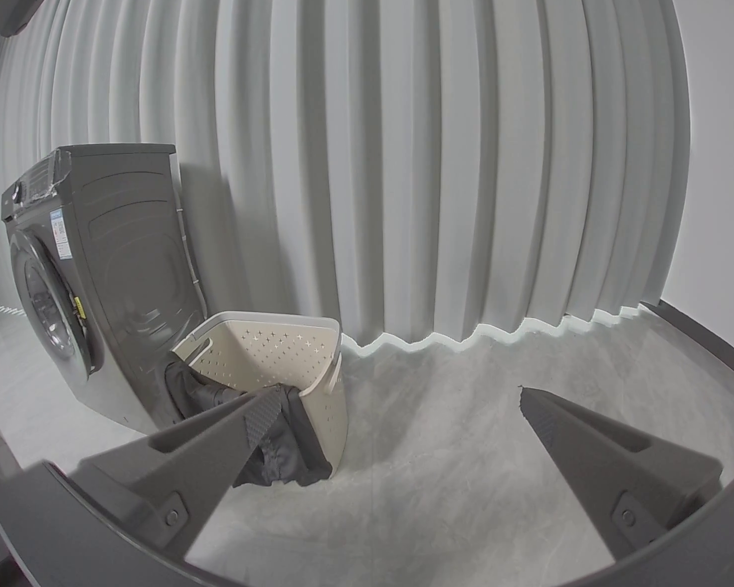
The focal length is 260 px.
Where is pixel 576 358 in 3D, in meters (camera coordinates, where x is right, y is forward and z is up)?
(0.837, 0.853, -0.291)

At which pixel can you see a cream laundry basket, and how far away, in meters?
(313, 352), 0.696 meters

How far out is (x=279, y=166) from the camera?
83.1 cm

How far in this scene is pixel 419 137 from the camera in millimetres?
719

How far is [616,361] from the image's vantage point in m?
0.77

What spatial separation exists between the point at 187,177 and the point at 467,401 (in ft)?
4.05

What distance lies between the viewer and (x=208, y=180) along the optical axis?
2.755 ft

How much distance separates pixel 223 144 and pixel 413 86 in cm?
69.0

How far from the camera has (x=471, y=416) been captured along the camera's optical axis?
28.70 inches

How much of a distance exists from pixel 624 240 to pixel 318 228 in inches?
52.75

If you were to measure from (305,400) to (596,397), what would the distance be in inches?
36.57

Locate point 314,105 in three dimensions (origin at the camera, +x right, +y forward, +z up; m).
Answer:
(-0.185, 0.713, 0.603)

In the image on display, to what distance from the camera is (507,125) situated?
2.345 feet

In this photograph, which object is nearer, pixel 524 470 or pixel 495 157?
pixel 524 470

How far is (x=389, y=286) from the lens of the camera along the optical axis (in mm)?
1006

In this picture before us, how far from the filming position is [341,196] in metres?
0.84

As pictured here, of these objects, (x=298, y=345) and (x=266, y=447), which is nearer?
(x=266, y=447)

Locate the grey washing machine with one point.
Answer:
(104, 277)
